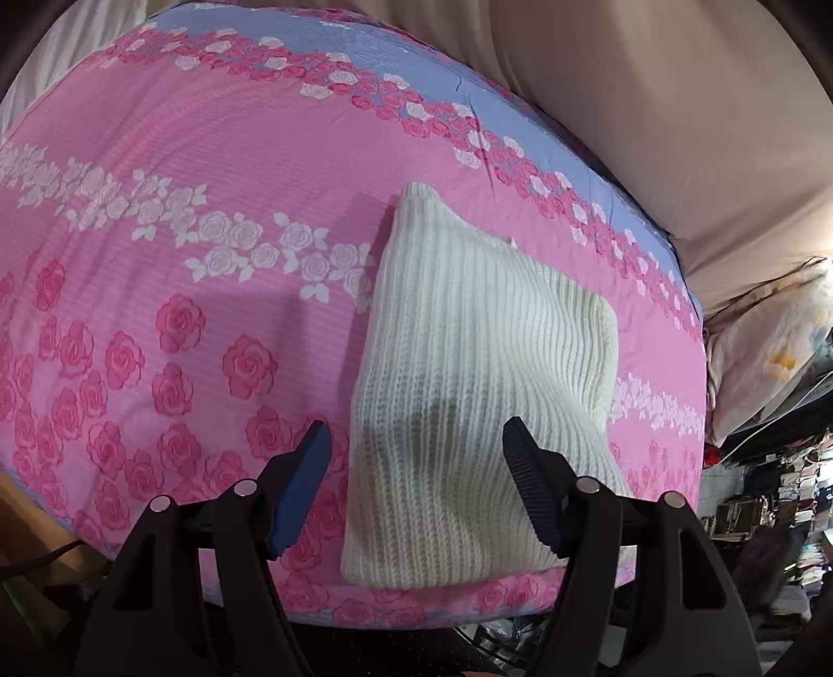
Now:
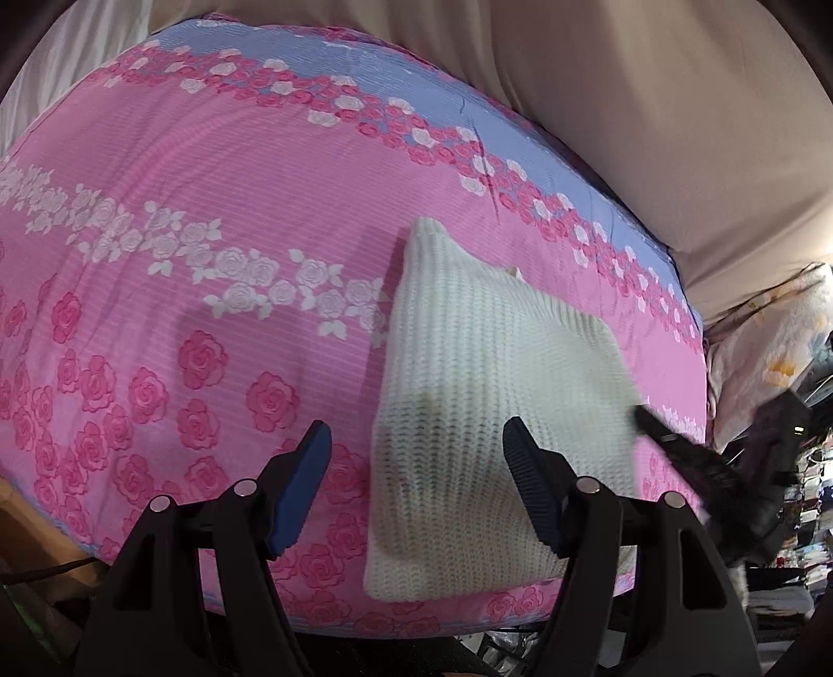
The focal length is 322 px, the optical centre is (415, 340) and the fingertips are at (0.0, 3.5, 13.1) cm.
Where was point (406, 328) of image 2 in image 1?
[391, 292]
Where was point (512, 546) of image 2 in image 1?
[503, 531]
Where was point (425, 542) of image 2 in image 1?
[407, 523]
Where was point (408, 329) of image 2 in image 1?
[394, 292]
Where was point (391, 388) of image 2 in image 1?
[373, 355]
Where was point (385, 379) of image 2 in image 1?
[367, 346]
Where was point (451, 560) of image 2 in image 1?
[436, 545]
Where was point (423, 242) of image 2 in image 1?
[414, 205]
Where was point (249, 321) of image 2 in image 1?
[229, 284]
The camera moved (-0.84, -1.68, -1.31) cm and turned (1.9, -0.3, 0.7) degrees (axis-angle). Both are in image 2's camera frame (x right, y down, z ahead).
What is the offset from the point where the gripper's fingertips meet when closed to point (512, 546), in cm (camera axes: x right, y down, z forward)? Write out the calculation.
Same point in image 1: (503, 531)
Lens distortion: too large to triangulate
Depth by eye: about 15.6 cm
Right of the camera: about 5.7 cm
Down from the camera: about 12.2 cm
Offset = (right, down, depth) - fingertips = (5.7, 12.2, 15.6) - (0.0, 3.5, 13.1) = (5.7, 8.7, 2.5) cm
Would closing now pinch that exact spot? no
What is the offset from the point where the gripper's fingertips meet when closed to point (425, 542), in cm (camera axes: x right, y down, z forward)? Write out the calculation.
Same point in image 1: (407, 523)
Lens distortion: too large to triangulate
Depth by eye: about 15.6 cm
Right of the camera: about 0.6 cm
Down from the camera: about 11.4 cm
Offset = (right, down, depth) - fingertips = (0.6, 11.4, 15.6) - (0.0, 3.5, 13.1) = (0.6, 7.9, 2.5) cm
Would closing now pinch that exact spot? no
